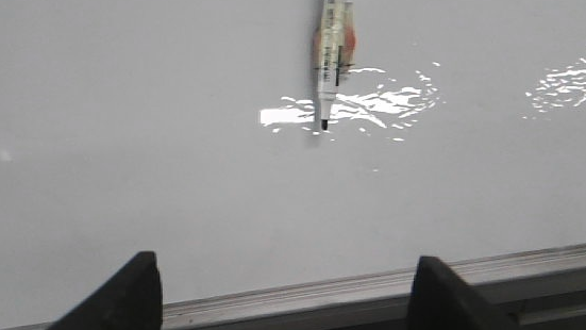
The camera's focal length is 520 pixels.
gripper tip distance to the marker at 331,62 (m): 0.256
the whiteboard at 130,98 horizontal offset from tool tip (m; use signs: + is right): -0.105
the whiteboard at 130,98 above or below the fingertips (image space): above
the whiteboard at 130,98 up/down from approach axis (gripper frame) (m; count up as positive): -0.028
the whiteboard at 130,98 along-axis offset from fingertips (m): 0.256
